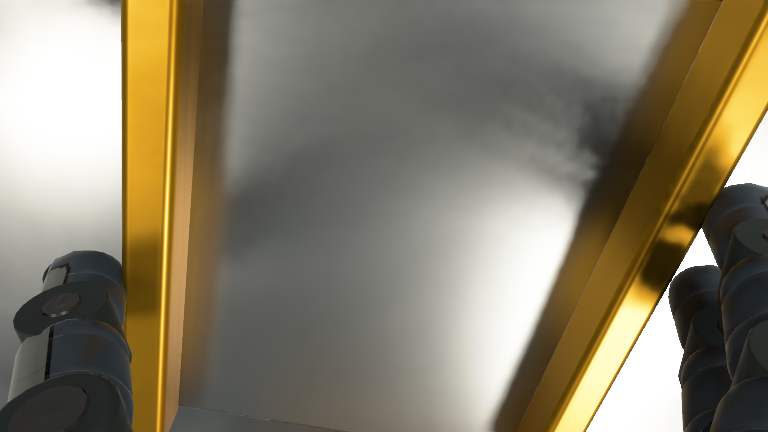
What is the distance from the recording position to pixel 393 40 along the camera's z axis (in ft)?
0.343

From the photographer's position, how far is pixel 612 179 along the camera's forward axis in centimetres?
11.8

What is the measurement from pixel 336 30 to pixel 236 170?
36 millimetres

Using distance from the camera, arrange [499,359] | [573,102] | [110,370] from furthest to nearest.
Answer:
[499,359] > [573,102] > [110,370]

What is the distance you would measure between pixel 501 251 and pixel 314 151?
0.155 feet

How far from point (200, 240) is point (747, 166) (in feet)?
0.455

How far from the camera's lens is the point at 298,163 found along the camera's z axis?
0.383ft

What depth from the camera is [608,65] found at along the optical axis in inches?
4.19

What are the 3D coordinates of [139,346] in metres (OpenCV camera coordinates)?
(-0.053, 0.028, 0.123)

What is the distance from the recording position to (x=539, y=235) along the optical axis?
0.124 meters

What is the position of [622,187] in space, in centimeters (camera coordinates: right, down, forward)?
(5.0, -0.6, 11.9)

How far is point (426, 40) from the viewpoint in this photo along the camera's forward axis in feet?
0.343

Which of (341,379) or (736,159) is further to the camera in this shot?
(341,379)

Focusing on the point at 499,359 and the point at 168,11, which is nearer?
the point at 168,11

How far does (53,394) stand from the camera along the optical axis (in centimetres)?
7.8

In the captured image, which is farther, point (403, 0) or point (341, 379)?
point (341, 379)

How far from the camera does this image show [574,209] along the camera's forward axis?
121mm

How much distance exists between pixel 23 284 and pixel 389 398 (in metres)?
0.113

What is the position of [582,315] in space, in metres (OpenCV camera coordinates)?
(0.045, 0.023, 0.128)

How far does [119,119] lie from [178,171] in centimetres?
4.9

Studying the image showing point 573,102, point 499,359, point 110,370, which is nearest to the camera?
point 110,370

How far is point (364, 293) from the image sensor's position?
13.2 centimetres
